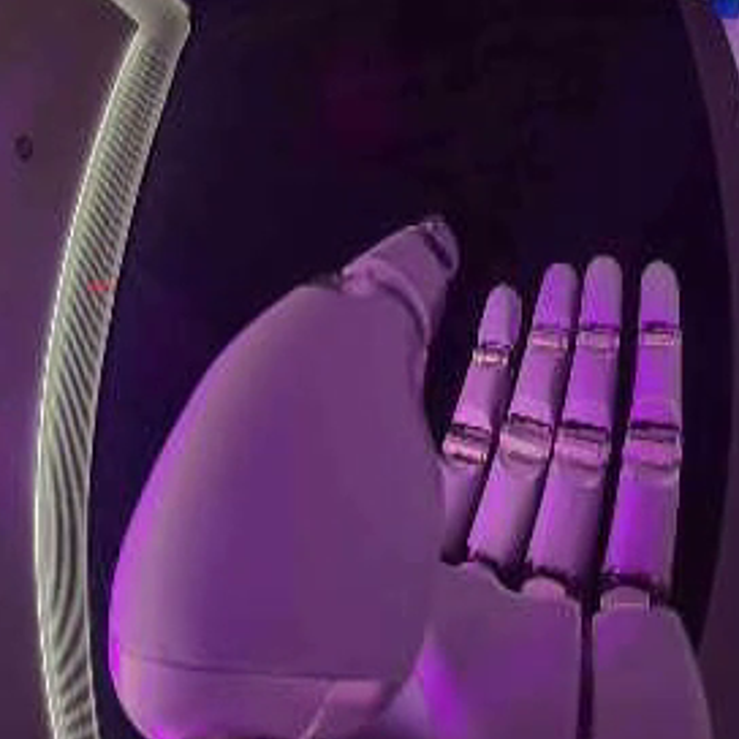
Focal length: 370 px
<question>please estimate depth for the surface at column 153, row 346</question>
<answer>I'd say 112.6 centimeters.</answer>
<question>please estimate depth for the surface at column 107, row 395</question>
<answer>I'd say 124.3 centimeters.</answer>
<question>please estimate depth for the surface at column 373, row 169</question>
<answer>I'd say 79.3 centimeters.</answer>
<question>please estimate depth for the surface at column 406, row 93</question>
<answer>I'd say 77.3 centimeters.</answer>
